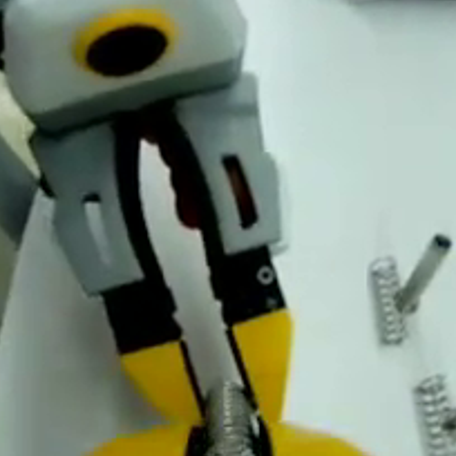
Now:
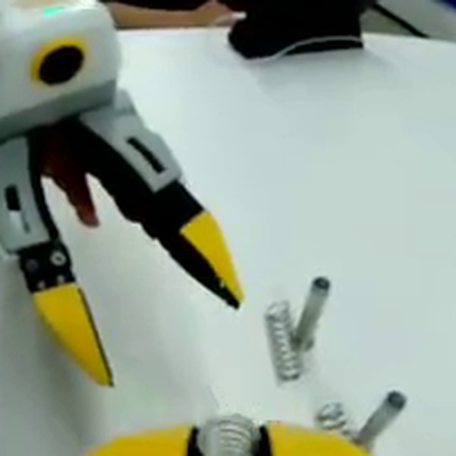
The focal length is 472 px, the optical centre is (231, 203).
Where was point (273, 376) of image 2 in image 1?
[374, 339]
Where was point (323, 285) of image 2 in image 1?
[442, 242]
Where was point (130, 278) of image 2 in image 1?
hidden
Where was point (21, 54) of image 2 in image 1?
moved
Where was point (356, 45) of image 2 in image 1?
out of view
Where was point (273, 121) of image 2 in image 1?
[378, 63]
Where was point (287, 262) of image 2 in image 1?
[393, 214]
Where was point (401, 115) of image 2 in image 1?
out of view
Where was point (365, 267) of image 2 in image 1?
out of view
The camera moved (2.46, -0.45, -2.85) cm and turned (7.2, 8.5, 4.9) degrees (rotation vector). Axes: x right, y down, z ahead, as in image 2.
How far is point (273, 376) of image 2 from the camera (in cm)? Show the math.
Same point in image 1: (374, 339)
Lens distortion: too large to triangulate
Depth ≈ 27.2 cm
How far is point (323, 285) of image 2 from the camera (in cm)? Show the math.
Same point in image 1: (442, 242)
Lens distortion: too large to triangulate
Depth ≈ 26.0 cm
